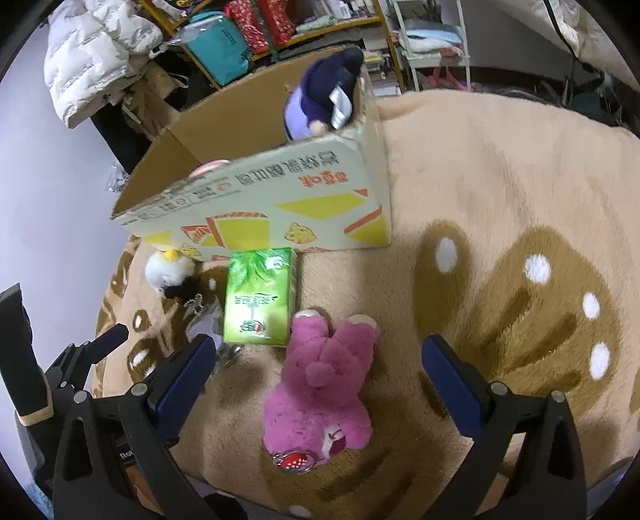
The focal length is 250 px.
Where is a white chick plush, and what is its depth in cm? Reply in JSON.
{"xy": [168, 270], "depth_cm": 21.5}
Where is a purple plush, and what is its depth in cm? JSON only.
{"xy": [324, 92], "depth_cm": 10.8}
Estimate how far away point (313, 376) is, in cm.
13.1
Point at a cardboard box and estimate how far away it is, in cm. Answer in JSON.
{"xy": [279, 199], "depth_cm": 14.3}
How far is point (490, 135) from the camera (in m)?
0.19
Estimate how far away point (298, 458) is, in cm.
11.1
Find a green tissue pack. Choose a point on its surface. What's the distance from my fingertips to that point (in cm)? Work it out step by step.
Where the fingertips would meet: pixel (321, 333), depth: about 12.9 cm
Green tissue pack: pixel (260, 296), depth: about 17.6 cm
Forward = object depth - fingertip depth = 17.6 - 12.9 = 4.7 cm
Right of the fingertips: about -4.4 cm
Down from the fingertips: about -1.4 cm
Total distance = sqrt(forward^2 + right^2 + down^2) = sqrt(4.7^2 + (-4.4)^2 + (-1.4)^2) = 6.6 cm
